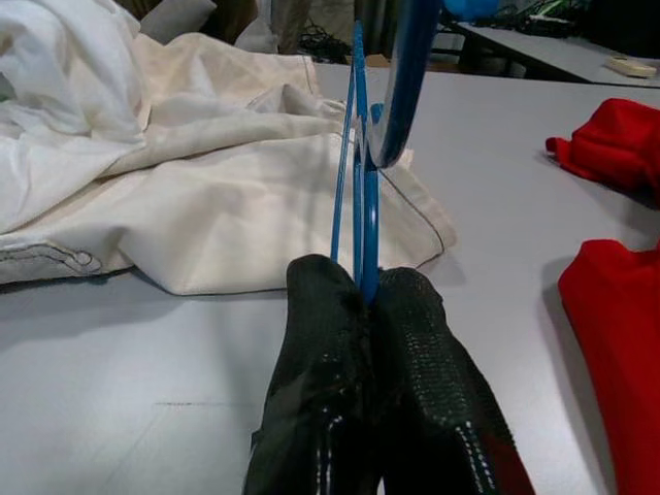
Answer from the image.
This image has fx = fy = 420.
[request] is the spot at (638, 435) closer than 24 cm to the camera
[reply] yes
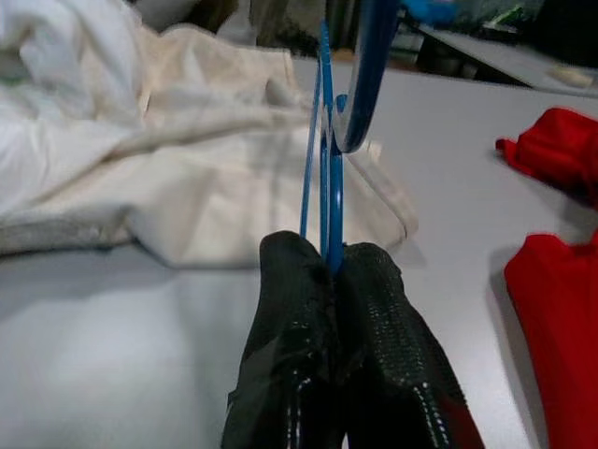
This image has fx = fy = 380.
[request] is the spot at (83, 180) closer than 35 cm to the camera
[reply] yes
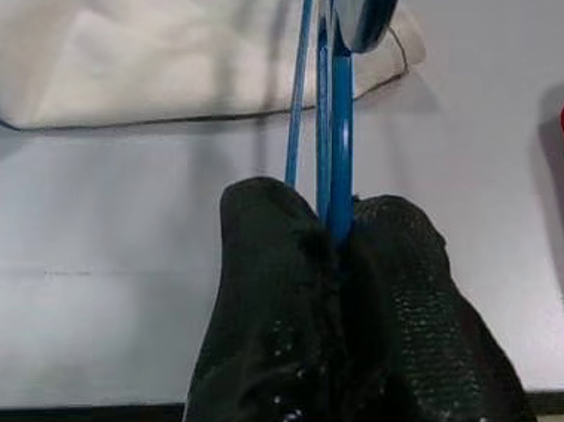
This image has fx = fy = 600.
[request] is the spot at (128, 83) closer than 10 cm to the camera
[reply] no
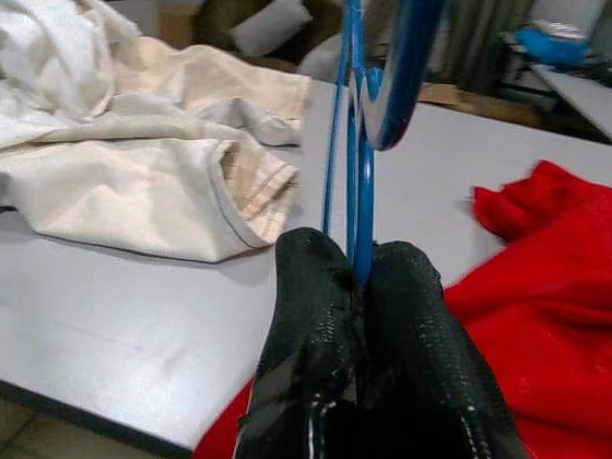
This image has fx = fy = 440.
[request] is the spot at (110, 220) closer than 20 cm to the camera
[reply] no
